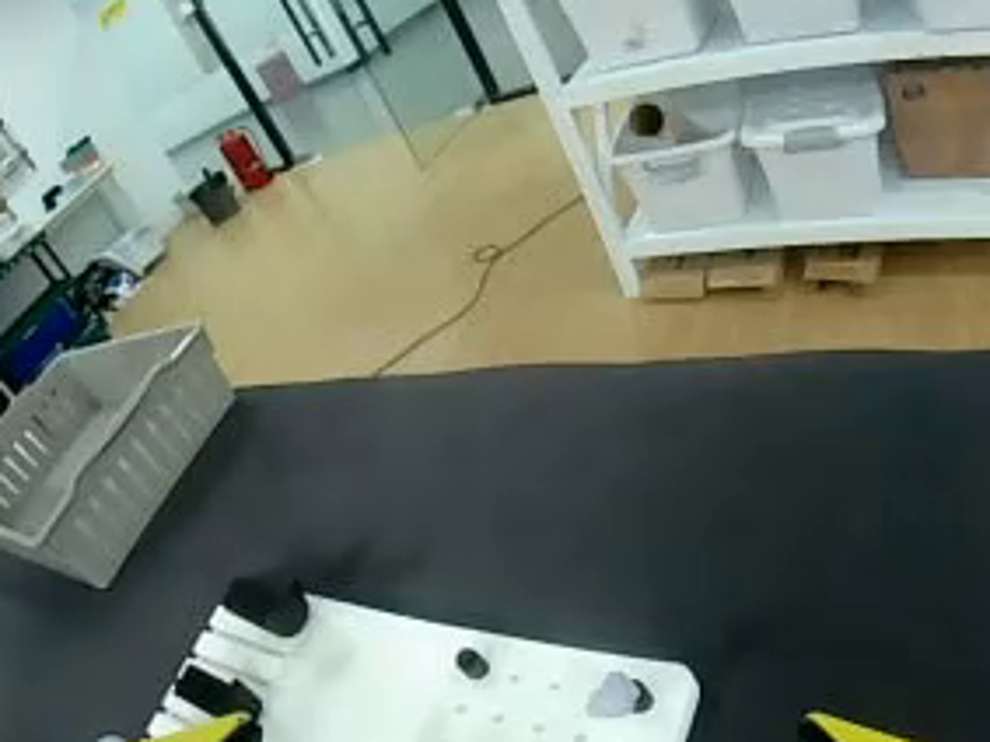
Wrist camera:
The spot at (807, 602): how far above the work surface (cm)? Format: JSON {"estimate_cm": 0}
